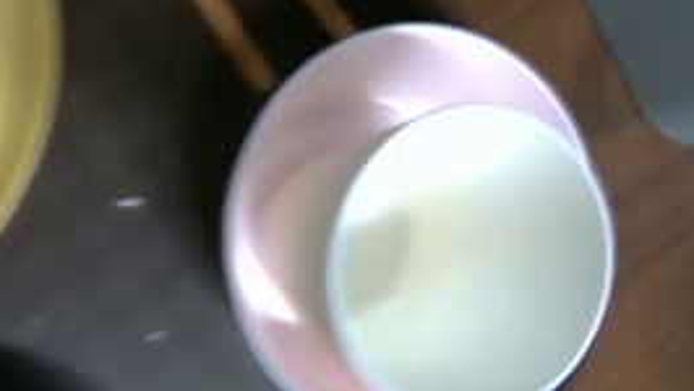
Need depth of the spot at pixel (110, 165) from the camera. Report lengths in m. -> 0.253 meters
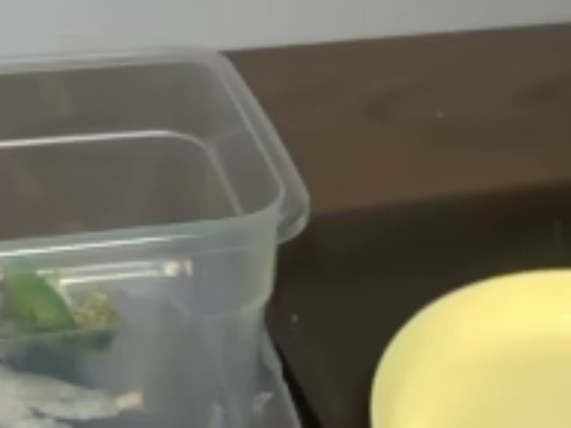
Need depth of the spot at pixel (281, 283) from the camera. Report lengths in m. -> 0.407 meters
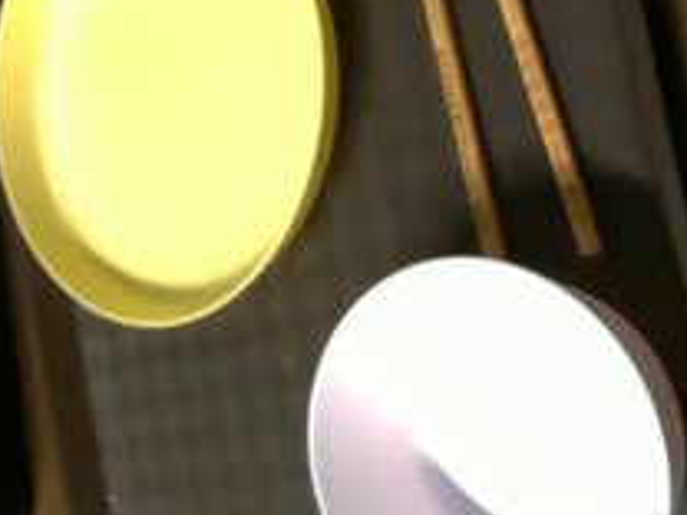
Need depth of the spot at pixel (279, 137) from the camera. Report lengths in m. -> 0.402 meters
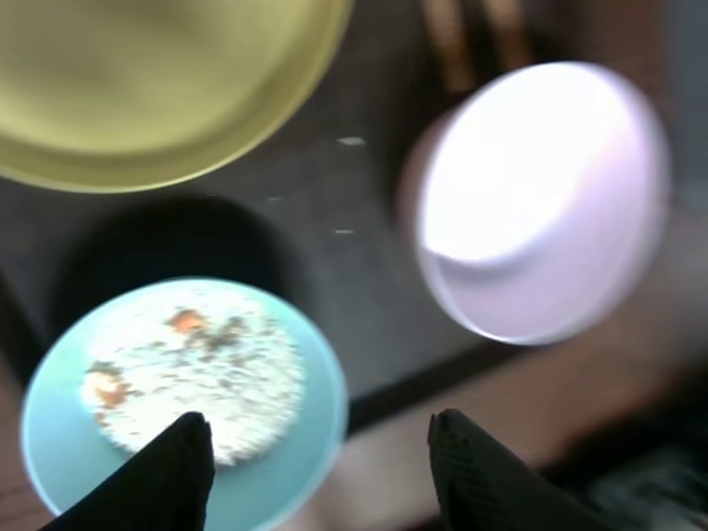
Need depth of the spot at pixel (533, 381) from the camera. Report lengths in m. -> 0.298 meters
